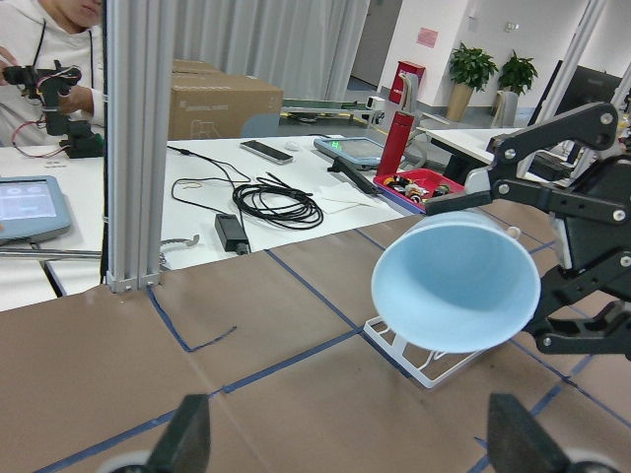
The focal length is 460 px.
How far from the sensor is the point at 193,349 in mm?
583

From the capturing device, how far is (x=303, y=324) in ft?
2.217

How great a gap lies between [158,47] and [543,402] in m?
0.685

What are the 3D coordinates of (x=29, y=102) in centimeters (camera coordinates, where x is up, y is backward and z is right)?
(35.6, -119.7, -75.9)

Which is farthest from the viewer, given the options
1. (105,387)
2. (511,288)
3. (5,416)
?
(105,387)

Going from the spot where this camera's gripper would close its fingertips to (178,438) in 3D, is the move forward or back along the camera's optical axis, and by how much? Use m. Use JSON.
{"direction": "back", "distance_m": 0.044}

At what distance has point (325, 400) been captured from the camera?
56.4 centimetres

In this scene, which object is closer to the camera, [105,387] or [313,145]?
[105,387]

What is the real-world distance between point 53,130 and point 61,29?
0.458m

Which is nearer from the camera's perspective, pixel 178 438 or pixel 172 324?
pixel 178 438

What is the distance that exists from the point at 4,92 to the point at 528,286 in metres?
1.354

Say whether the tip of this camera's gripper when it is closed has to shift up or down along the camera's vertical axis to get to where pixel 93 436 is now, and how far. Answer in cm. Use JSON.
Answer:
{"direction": "down", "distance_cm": 14.0}

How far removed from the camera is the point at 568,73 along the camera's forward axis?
1235 mm

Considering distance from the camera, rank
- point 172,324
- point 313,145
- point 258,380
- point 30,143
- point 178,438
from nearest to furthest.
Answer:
point 178,438
point 258,380
point 172,324
point 30,143
point 313,145

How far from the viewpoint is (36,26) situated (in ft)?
4.254

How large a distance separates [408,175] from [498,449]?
141.7cm

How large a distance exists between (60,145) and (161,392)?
88.2cm

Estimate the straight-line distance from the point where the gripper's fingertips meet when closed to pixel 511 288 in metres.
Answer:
0.174

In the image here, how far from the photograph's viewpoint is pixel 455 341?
30.1 centimetres

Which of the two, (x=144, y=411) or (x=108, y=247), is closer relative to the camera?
(x=144, y=411)

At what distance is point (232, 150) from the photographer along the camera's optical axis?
4.607ft

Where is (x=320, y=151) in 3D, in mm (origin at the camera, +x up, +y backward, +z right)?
(301, -1577, 10)

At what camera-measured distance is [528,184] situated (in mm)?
280

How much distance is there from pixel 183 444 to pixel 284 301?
0.596 metres

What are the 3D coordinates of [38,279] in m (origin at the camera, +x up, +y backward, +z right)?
(-0.065, -0.720, -0.440)

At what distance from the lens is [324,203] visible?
1230 mm

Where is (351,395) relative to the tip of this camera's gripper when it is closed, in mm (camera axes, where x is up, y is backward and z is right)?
(-142, -420, 30)
